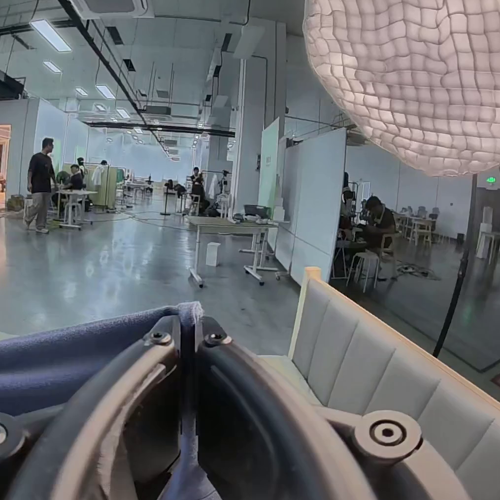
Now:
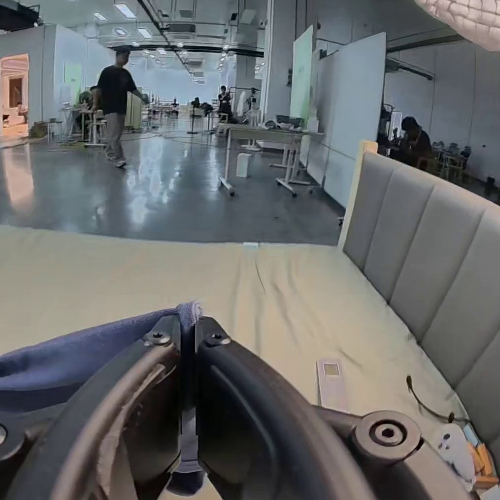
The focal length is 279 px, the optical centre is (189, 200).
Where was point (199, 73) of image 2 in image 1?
[173, 151]
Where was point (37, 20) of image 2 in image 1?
[21, 93]
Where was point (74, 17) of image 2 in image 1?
[57, 90]
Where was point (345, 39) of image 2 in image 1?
[313, 116]
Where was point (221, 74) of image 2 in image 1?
[195, 151]
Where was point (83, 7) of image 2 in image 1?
[67, 81]
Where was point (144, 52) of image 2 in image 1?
[121, 129]
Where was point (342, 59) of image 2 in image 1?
[306, 151]
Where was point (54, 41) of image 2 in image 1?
[36, 115]
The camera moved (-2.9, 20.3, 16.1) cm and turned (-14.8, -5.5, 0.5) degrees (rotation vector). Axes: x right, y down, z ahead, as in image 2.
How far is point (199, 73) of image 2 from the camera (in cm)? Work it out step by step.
In image 1: (173, 151)
Lens distortion: too large to triangulate
Estimated depth ≈ 653.1 cm
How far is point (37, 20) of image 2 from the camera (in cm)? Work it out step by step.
In image 1: (21, 93)
Lens distortion: too large to triangulate
Estimated depth ≈ 543.4 cm
